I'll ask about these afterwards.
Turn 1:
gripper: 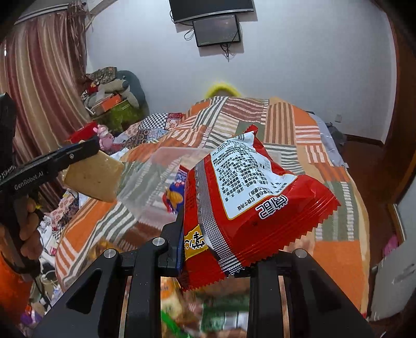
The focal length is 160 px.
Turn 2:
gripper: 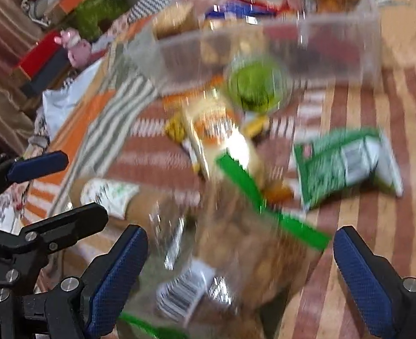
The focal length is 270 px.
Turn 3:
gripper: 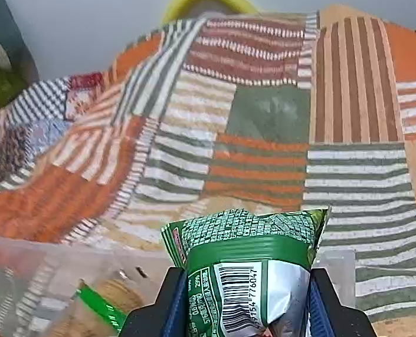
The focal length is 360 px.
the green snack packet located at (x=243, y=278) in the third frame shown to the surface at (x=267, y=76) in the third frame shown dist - 48 cm
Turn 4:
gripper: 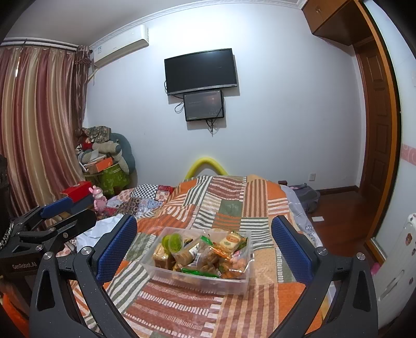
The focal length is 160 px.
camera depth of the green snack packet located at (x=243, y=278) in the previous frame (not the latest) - 10 cm
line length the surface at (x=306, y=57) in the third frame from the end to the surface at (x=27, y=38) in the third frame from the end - 195 cm
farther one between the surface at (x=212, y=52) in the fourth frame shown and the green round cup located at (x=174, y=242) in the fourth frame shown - the surface at (x=212, y=52) in the fourth frame shown
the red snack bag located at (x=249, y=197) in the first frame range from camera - 7 cm
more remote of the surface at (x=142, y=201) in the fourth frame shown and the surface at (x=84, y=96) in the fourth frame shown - the surface at (x=84, y=96) in the fourth frame shown
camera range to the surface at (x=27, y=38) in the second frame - 137 cm
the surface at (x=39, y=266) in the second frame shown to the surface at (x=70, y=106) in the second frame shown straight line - 78 cm
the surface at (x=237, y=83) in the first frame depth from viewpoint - 134 cm
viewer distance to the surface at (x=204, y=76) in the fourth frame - 140 cm
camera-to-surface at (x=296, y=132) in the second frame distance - 19 cm
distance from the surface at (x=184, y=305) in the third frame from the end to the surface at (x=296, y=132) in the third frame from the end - 14 cm
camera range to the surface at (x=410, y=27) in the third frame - 128 cm
